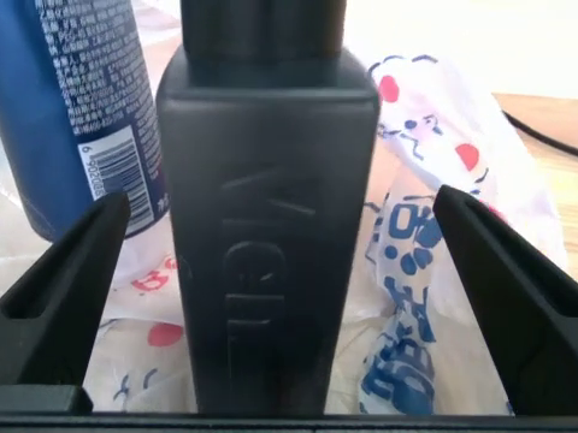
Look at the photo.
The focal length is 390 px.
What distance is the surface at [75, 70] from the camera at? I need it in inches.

4.2 in

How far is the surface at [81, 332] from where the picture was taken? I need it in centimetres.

8.1 cm

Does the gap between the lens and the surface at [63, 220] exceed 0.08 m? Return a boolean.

true

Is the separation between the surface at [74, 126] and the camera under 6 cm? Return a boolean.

false

